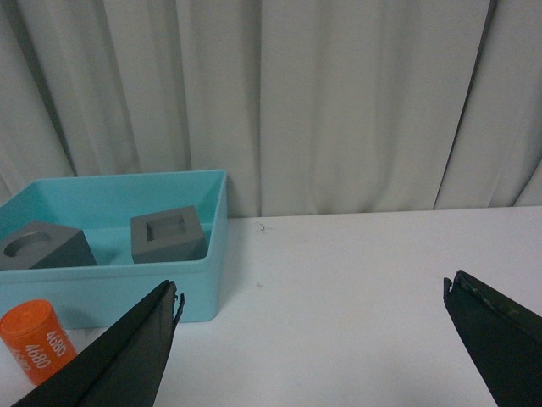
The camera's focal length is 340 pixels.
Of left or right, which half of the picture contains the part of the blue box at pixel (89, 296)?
left
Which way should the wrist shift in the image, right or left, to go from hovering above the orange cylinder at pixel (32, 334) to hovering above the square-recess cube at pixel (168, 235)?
right
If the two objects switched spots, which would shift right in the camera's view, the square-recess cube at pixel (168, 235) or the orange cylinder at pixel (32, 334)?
the orange cylinder
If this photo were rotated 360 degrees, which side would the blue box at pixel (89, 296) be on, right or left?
left
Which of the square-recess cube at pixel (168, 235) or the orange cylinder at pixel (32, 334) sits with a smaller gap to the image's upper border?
the square-recess cube
